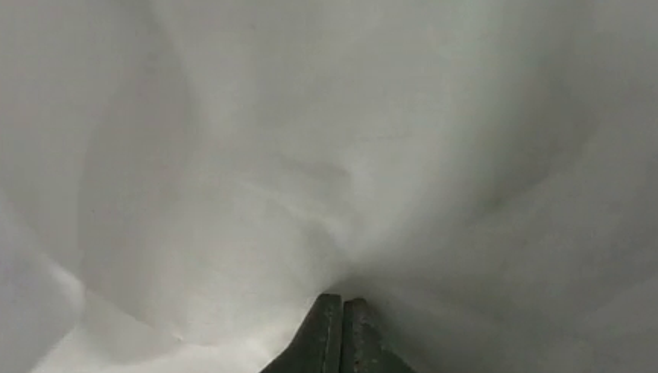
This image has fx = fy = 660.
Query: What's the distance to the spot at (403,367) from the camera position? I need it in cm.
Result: Looks like 9.8cm.
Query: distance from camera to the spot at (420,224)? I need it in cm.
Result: Maybe 13.1cm.
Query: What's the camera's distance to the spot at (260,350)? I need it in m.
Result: It's about 0.170m away.
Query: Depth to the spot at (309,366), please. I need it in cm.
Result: About 9.8cm from the camera.
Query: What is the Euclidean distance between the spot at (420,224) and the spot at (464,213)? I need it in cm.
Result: Around 1.1cm, point to point.
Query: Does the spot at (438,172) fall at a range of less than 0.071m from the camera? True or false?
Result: false
